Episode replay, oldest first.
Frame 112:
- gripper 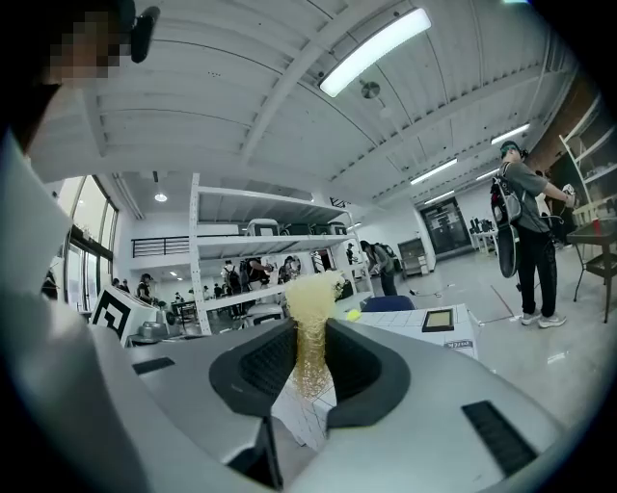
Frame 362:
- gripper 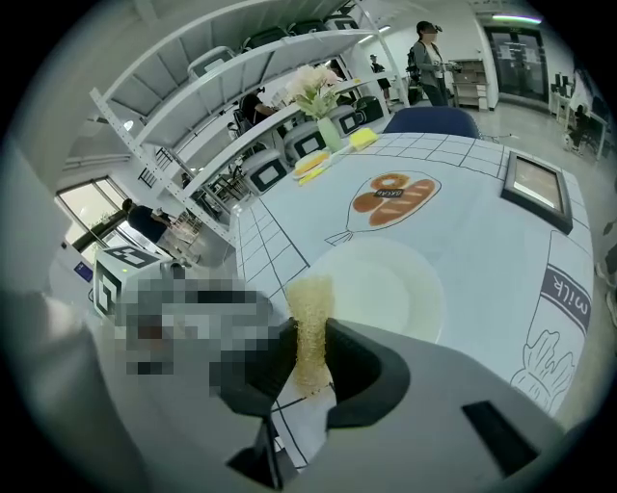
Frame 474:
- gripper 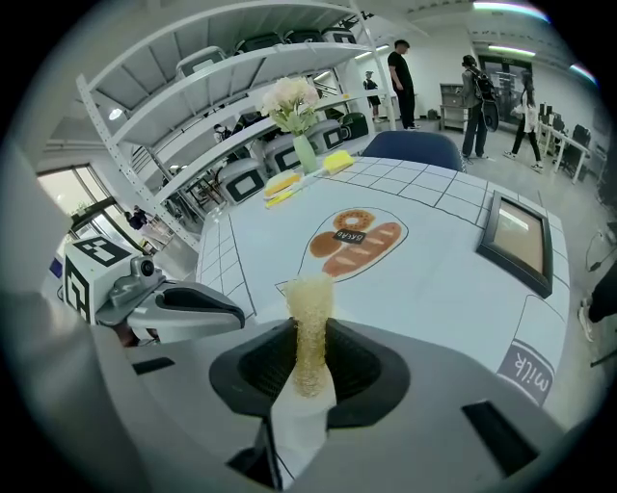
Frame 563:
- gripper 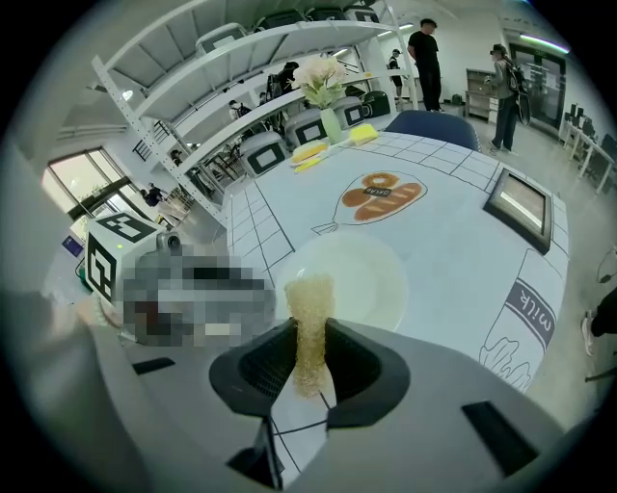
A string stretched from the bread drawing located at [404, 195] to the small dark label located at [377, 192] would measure 0.047 meters.
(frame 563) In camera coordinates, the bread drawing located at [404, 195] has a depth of 0.202 meters.
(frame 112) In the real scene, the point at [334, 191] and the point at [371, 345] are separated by 3.433 meters, point to point.
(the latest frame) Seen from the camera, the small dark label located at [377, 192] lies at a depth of 0.231 meters.
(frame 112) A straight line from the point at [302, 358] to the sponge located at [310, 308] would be 0.046 meters long.
